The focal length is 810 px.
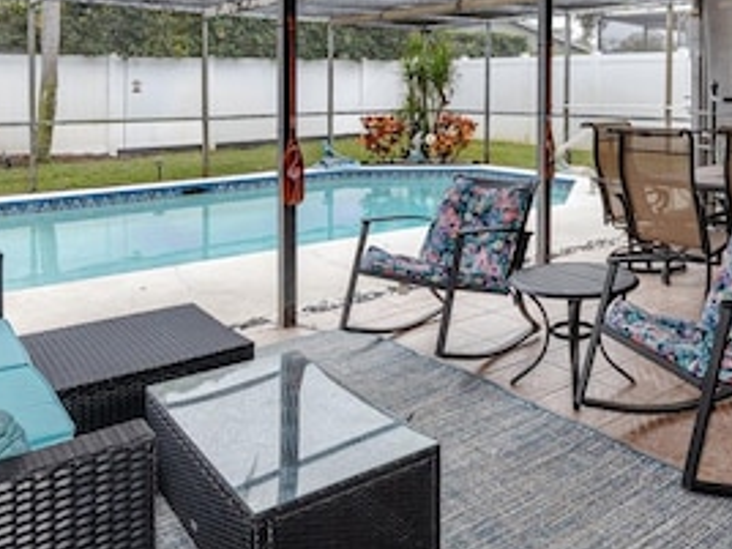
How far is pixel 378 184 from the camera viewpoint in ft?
37.4

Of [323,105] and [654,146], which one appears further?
[323,105]

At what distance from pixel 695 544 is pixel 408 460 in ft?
2.99

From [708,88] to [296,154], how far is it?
415 centimetres

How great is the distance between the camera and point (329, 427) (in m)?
2.48

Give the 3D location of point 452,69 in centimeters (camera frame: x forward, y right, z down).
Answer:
(1199, 133, -311)

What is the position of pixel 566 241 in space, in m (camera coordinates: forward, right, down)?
(6.81, 1.74, -0.29)

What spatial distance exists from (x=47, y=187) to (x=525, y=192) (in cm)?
818

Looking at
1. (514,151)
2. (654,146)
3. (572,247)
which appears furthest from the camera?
(514,151)

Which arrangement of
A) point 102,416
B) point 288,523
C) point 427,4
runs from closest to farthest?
1. point 288,523
2. point 102,416
3. point 427,4

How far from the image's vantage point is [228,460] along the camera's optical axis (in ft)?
7.61

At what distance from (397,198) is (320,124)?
335cm

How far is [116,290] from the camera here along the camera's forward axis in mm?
5431

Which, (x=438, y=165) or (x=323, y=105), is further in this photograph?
(x=323, y=105)

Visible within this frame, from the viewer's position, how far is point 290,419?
257 cm

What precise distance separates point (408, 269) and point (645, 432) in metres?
1.53

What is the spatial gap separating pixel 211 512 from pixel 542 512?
1.03 meters

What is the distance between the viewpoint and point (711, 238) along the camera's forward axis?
4455 mm

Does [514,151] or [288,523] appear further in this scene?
[514,151]

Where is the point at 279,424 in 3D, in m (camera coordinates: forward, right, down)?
(2.53, -0.24, 0.44)

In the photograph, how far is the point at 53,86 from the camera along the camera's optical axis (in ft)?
37.4

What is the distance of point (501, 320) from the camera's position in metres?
4.64

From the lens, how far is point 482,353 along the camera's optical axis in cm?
405
